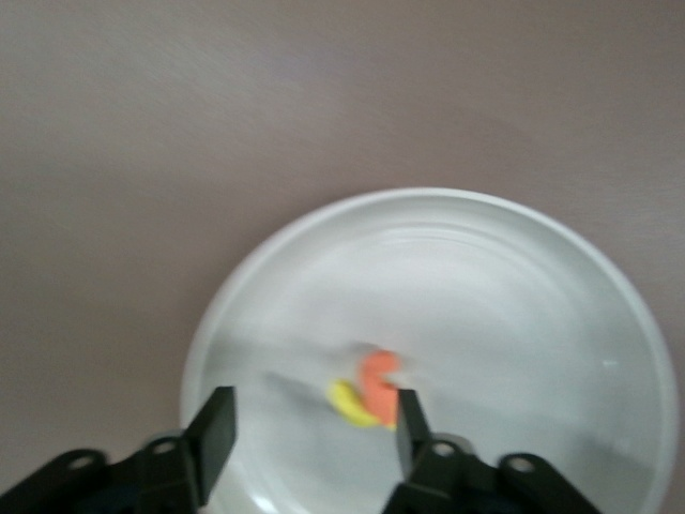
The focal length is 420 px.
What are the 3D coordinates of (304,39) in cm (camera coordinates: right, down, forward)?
(-1.8, -9.5, 17.9)

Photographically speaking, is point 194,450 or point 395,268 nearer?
point 194,450

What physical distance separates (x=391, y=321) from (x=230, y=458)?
0.097 meters

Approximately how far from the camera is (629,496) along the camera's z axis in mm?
175

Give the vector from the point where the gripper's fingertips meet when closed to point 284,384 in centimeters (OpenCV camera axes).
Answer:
(-1.8, -0.1, 2.8)

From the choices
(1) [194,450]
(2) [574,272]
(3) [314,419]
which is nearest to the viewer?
(1) [194,450]

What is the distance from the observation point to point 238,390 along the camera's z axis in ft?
0.613

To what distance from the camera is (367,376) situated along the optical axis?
187 mm

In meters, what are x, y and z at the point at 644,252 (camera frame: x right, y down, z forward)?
(0.132, -0.003, 0.180)

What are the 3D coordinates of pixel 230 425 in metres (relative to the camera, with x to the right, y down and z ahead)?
(-0.042, 0.062, 0.152)

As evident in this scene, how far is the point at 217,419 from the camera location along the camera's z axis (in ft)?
0.445

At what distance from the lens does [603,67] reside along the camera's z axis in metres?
0.173

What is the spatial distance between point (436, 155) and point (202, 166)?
0.105 metres

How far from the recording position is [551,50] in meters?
0.173

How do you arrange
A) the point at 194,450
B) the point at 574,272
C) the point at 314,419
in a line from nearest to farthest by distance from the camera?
the point at 194,450
the point at 574,272
the point at 314,419

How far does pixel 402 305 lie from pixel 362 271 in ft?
0.079

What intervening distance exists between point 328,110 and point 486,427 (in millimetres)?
160

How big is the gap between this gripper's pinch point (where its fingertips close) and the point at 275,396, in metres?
0.036

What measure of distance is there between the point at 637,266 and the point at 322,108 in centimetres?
15.5

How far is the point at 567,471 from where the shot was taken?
0.187 m

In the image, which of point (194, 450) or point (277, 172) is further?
point (277, 172)

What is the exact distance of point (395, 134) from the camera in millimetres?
181

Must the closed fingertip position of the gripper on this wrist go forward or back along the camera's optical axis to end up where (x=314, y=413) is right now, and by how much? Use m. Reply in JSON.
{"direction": "forward", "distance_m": 0.030}

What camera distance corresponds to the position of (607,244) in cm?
18.1

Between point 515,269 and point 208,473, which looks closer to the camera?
point 208,473

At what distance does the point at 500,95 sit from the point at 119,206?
17.9cm

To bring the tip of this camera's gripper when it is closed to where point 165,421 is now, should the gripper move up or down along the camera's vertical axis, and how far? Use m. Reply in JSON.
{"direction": "down", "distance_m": 0.021}
